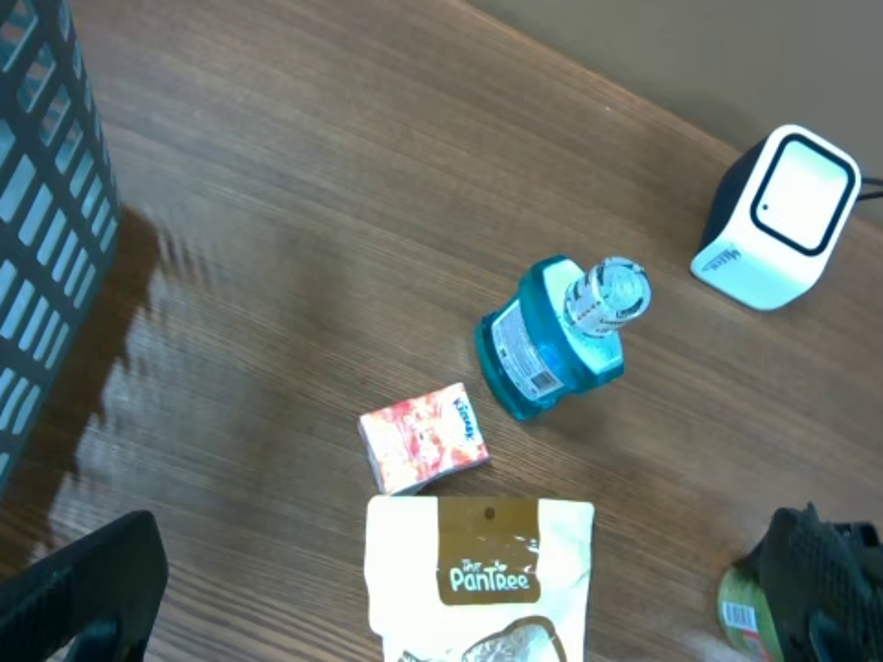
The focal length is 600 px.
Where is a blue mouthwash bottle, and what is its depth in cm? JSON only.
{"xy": [549, 339], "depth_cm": 32.0}
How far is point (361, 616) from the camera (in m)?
0.368
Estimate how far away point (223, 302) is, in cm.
40.2
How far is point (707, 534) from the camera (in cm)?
44.4
